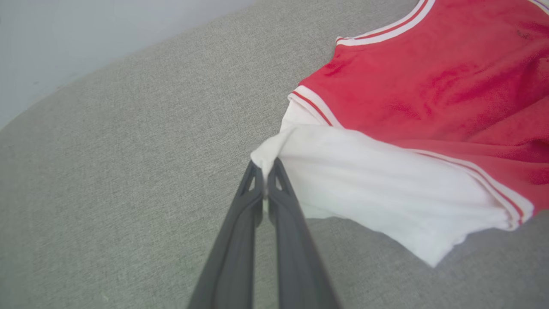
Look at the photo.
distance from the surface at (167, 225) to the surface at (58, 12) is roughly 0.41 metres
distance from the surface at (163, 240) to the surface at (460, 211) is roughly 0.21 metres
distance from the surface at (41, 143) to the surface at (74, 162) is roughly 0.07 metres
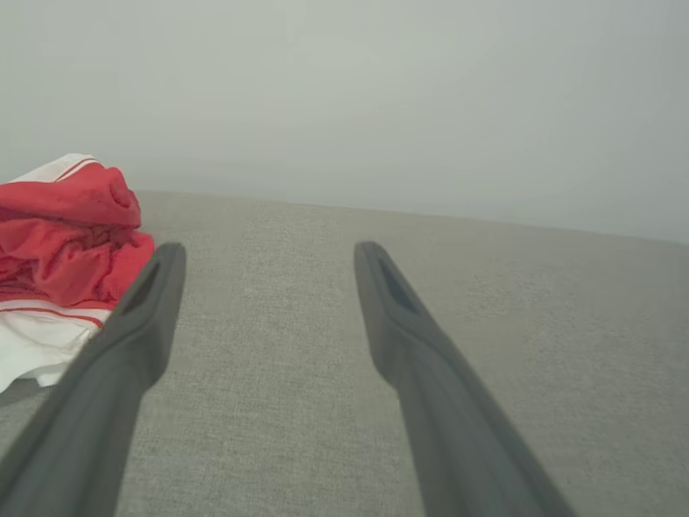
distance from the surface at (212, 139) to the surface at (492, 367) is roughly 0.51 metres
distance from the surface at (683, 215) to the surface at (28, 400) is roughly 0.85 metres
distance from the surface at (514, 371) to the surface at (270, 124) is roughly 0.47 metres
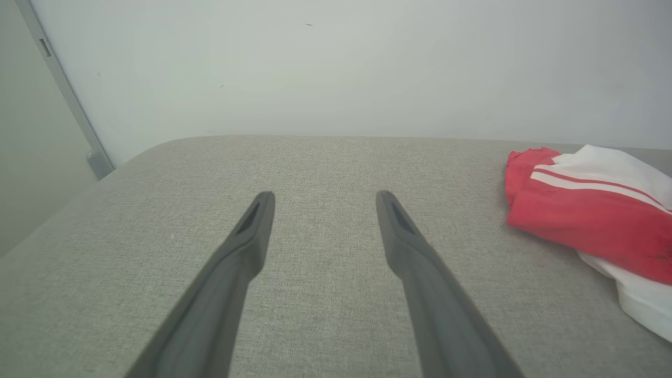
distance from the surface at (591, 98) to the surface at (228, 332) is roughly 0.78 metres
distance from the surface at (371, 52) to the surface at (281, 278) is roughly 0.48 metres
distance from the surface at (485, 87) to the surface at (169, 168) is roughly 0.61 metres
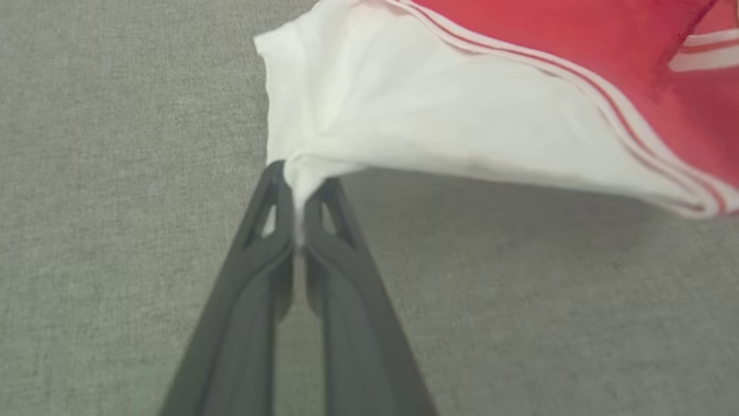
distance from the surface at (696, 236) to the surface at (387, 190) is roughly 0.12 metres
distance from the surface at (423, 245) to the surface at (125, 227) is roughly 0.11 metres
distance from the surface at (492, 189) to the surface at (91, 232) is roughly 0.16 metres
